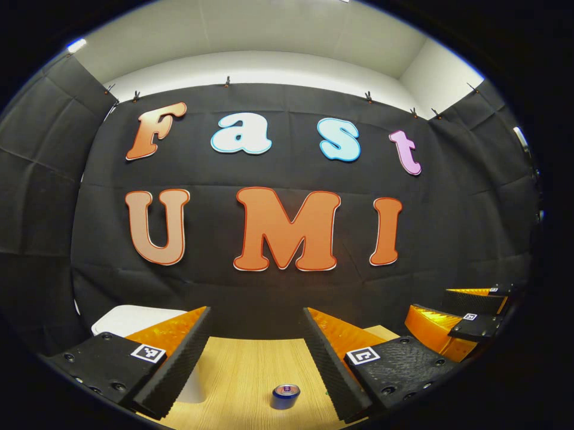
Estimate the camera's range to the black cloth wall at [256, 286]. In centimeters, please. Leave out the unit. 66.8
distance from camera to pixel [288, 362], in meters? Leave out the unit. 0.542
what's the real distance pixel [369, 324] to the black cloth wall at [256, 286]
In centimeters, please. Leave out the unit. 61.9
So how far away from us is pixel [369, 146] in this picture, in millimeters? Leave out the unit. 814
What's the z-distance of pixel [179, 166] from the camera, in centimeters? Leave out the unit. 67.7
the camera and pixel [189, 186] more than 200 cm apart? no
